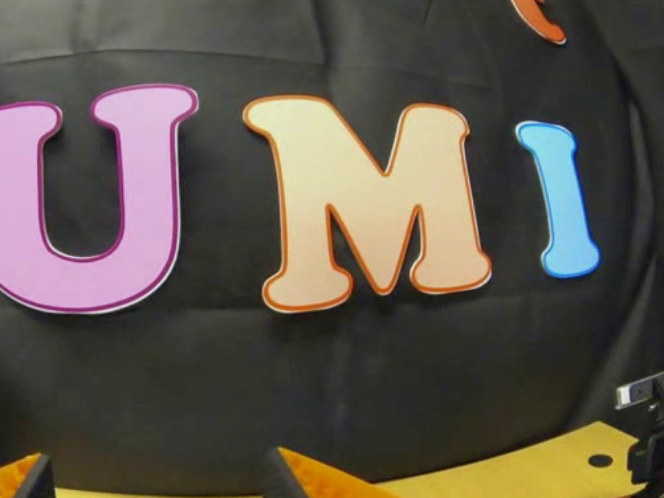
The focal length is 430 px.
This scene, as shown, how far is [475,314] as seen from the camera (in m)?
0.564

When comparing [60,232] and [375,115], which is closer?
[60,232]

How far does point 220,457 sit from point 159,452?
81 mm

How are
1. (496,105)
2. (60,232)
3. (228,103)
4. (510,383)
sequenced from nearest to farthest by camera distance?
(60,232)
(228,103)
(510,383)
(496,105)

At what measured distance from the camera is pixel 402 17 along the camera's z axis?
0.650m

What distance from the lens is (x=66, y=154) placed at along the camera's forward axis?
0.431m

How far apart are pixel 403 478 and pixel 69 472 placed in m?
0.486

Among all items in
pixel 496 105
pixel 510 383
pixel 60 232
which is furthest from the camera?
pixel 496 105

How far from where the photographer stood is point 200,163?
0.481 metres

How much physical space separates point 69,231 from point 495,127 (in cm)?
64.3

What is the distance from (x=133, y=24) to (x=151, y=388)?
0.590 metres

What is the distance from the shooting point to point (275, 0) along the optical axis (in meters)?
0.591

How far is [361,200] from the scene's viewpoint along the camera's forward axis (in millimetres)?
533

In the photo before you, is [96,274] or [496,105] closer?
[96,274]

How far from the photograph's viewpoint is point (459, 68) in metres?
0.640

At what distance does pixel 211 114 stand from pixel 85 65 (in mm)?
203

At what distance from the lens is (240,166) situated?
1.630ft

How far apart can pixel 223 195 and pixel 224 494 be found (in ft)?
1.491

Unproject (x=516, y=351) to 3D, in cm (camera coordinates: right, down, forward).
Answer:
(28.6, 15.5, 57.1)

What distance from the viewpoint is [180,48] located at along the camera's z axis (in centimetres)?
51.4

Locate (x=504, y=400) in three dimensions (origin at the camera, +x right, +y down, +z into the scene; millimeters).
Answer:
(280, 236, 564)

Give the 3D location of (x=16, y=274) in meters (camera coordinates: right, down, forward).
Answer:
(-0.364, 0.031, 0.394)

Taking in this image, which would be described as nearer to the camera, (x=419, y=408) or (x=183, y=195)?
(x=183, y=195)
